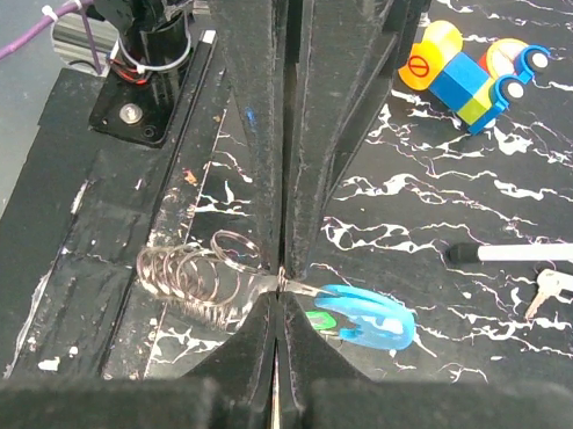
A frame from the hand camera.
> Sideways move to line up with the key at (553, 283), please.
25.7 cm right
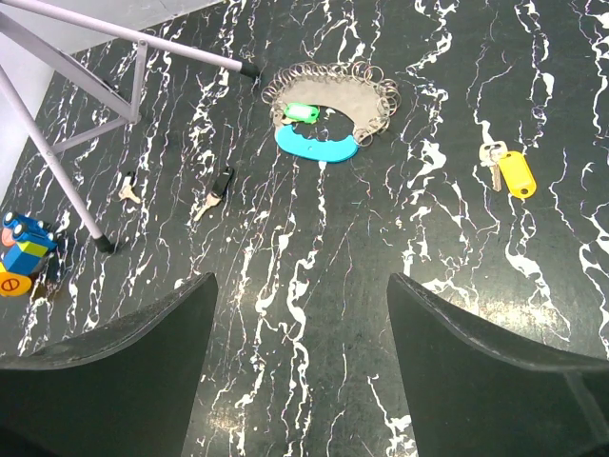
> Sideways move to line up with the small yellow tag, please.
20.2 cm right
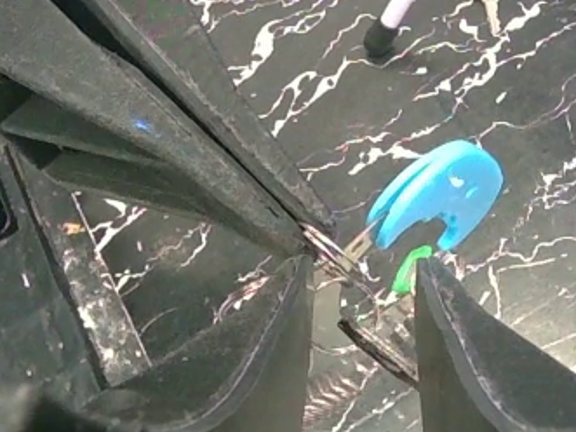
> Sideways move to line up with the blue clip at (451, 183), please.
2.3 cm right
